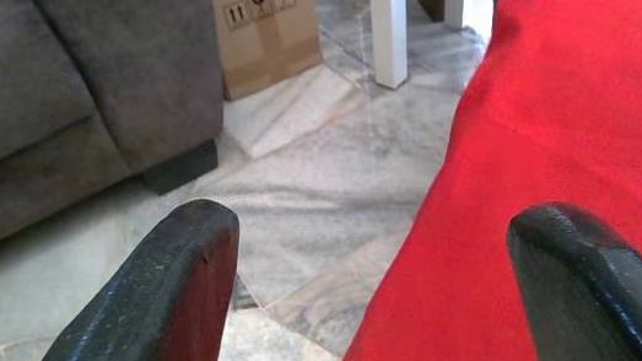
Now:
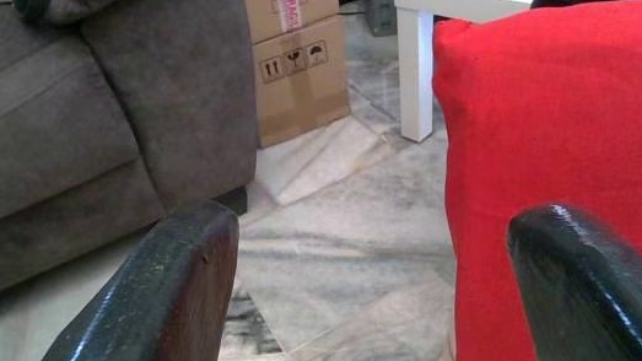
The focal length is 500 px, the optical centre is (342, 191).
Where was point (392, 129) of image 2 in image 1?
[366, 76]
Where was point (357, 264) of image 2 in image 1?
[332, 216]
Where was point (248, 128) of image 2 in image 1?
[212, 78]
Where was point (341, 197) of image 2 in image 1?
[315, 148]
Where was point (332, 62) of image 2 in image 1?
[300, 5]
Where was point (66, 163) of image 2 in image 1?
[15, 121]
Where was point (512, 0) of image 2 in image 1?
out of view
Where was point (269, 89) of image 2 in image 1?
[234, 36]
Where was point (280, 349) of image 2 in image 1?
[256, 304]
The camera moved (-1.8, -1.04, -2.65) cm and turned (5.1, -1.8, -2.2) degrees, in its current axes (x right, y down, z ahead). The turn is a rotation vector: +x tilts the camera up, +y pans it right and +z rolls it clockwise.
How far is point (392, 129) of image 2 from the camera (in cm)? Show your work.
Same point in image 1: (366, 76)
Lens distortion: small
With the camera's turn undone = (366, 76) rotated by (-5.1, 1.8, 2.2) degrees = (385, 123)
Shift in x = 385 − 392 = -7 px, too small to triangulate
Estimated depth ≈ 108.4 cm
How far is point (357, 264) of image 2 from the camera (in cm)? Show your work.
Same point in image 1: (332, 216)
Lens distortion: small
With the camera's turn undone = (332, 216) rotated by (-5.1, 1.8, 2.2) degrees = (346, 261)
Shift in x = 346 − 357 = -11 px
Pixels from centre = 346 − 342 = 4 px
Depth = (focal length × move right − pixels from centre × move ahead) ÷ shift = (500 × (-1.8) − 4 × (-2.65)) ÷ (-11) = (-900 − (-10.6)) ÷ (-11) = -889.4 ÷ (-11) = 80.9 cm
